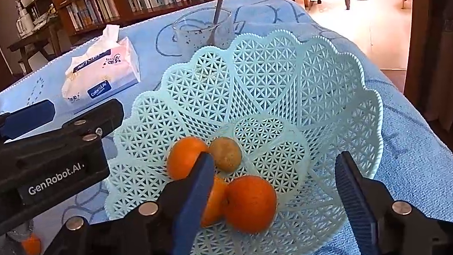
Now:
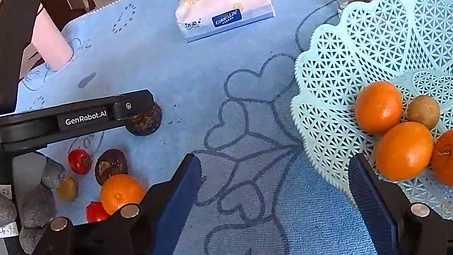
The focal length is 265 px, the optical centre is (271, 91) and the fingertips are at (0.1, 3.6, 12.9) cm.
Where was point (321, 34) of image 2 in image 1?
[142, 101]
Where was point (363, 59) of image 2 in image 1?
[187, 116]
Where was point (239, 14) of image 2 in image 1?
[108, 85]
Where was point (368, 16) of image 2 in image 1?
[189, 74]
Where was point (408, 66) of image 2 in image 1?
[233, 115]
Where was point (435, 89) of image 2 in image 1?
[254, 134]
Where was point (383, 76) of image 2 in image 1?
[208, 129]
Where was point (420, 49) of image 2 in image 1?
[244, 96]
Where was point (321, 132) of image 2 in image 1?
[134, 187]
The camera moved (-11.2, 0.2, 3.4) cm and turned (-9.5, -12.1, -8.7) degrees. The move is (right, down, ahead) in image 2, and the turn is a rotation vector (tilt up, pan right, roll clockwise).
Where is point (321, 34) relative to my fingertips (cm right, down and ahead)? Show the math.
Same point in image 1: (142, 101)
Lens distortion: too large to triangulate
Depth by eye ≈ 21.6 cm
Right of the camera = (x - centre x) · depth / focal length = (321 - 271) · 21.6 / 265 = 4.1 cm
Down from the camera = (y - centre y) · depth / focal length = (34 - 91) · 21.6 / 265 = -4.6 cm
From the fingertips = (right, down, depth) - fingertips = (4.1, -4.6, 21.6) - (0.1, 3.6, 12.9) = (4.0, -8.2, 8.7) cm
Would the fingertips close on that exact spot? no
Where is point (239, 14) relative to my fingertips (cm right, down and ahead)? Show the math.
Same point in image 1: (108, 85)
Lens distortion: too large to triangulate
Depth by eye ≈ 32.8 cm
Right of the camera ≈ -4.2 cm
Down from the camera ≈ -9.8 cm
From the fingertips = (right, down, depth) - fingertips = (-4.2, -9.8, 32.8) - (0.1, 3.6, 12.9) = (-4.3, -13.4, 19.9) cm
Would the fingertips close on that exact spot? no
